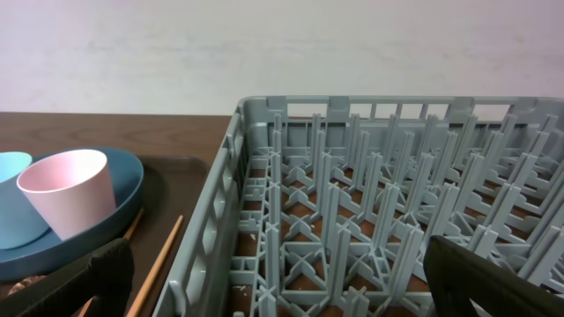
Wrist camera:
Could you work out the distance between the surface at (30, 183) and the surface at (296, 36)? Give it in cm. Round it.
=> 45 centimeters
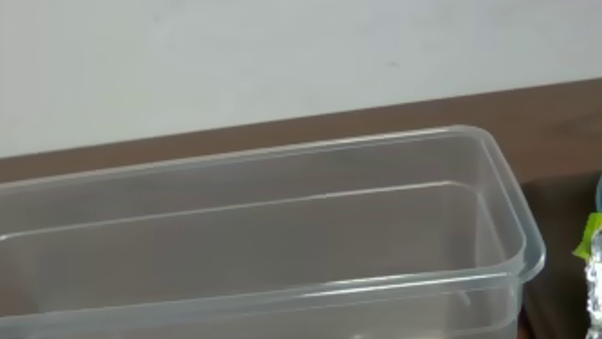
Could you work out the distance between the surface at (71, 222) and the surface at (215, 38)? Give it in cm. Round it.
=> 28 centimeters
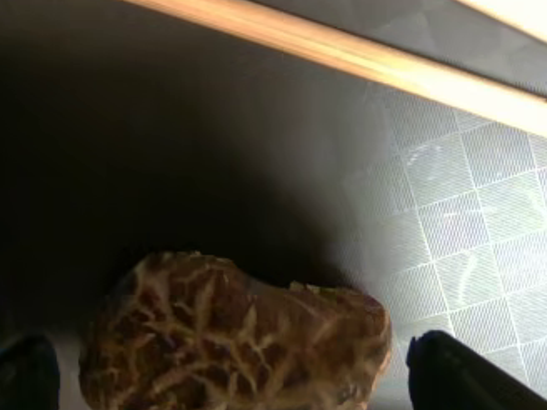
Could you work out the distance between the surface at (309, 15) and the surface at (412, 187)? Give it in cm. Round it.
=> 4 centimeters
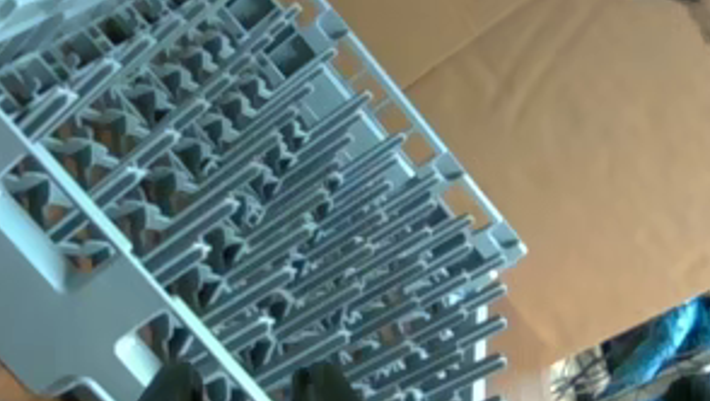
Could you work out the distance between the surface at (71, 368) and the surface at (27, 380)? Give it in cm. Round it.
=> 3 centimeters
